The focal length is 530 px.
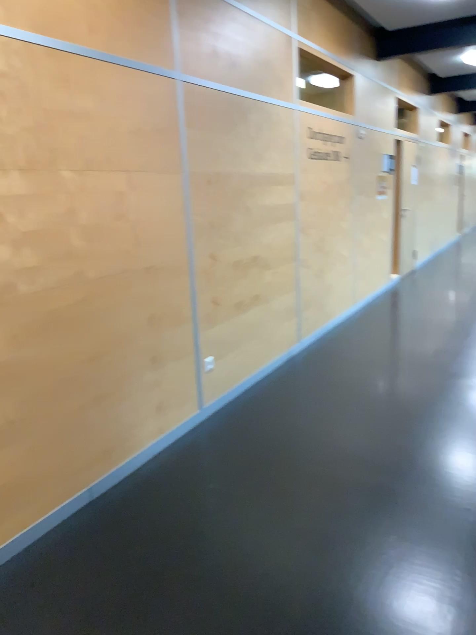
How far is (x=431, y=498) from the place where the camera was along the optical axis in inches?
94.9

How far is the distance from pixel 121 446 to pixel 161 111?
1.83m

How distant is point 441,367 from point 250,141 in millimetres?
2228

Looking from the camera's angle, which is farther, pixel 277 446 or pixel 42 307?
pixel 277 446

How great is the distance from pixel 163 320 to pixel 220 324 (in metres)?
0.67

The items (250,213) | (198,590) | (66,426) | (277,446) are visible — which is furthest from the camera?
(250,213)

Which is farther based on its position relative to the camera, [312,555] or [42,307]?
[42,307]

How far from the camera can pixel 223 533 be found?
7.36 feet

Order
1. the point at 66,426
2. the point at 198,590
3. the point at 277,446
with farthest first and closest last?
the point at 277,446 > the point at 66,426 > the point at 198,590

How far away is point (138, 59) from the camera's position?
2721 millimetres

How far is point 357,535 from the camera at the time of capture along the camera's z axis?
2188 millimetres

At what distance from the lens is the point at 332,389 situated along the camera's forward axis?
3.79 metres

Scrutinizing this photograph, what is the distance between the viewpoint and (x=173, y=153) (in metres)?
3.04

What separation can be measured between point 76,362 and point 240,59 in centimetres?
247

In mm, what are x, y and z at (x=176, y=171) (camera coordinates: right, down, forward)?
(-354, -810, 3074)

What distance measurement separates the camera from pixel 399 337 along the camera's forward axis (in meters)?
4.88

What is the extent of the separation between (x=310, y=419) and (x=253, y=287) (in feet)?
3.89

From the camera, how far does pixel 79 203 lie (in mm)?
2416

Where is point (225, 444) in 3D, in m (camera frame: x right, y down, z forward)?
(-0.07, 0.77, 3.05)

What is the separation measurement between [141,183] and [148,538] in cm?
173

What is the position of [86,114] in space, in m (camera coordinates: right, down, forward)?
(-0.69, -0.90, 2.43)

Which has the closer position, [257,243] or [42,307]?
[42,307]

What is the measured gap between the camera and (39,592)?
196 centimetres
